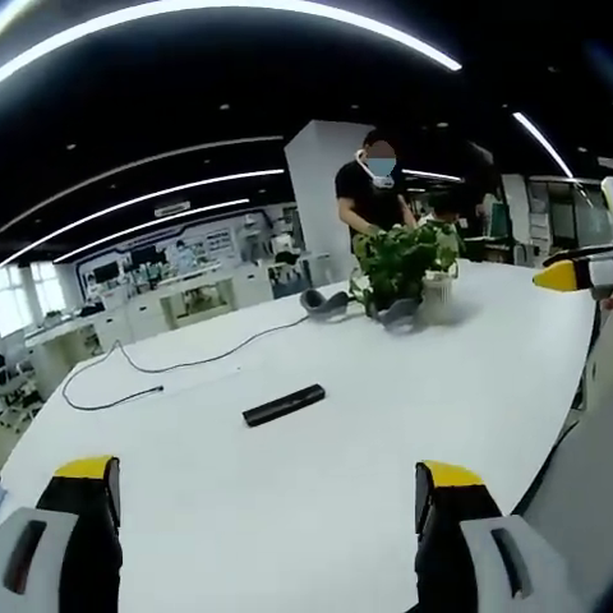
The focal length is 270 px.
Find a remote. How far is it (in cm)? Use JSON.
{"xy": [284, 405], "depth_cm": 44.7}
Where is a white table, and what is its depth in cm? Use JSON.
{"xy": [461, 372], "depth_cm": 40.6}
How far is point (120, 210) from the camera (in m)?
3.704
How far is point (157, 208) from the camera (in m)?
4.031
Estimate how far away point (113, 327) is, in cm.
238.9
